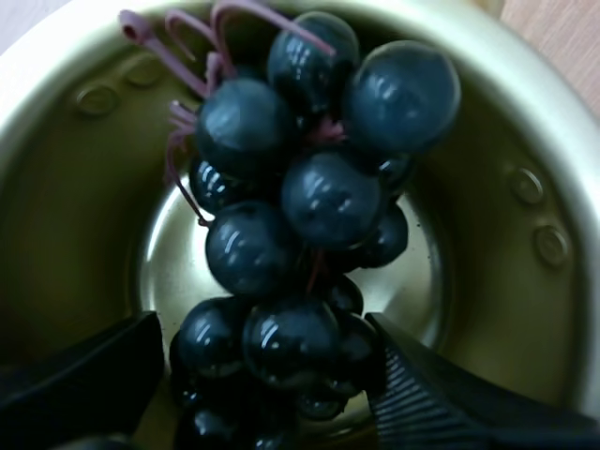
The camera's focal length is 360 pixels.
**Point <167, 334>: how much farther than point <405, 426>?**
71 mm

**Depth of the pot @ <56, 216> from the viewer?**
107 mm

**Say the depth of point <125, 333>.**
96 mm

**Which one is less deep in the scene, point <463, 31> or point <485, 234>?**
Point <463, 31>

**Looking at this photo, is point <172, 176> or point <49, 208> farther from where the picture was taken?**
Point <172, 176>

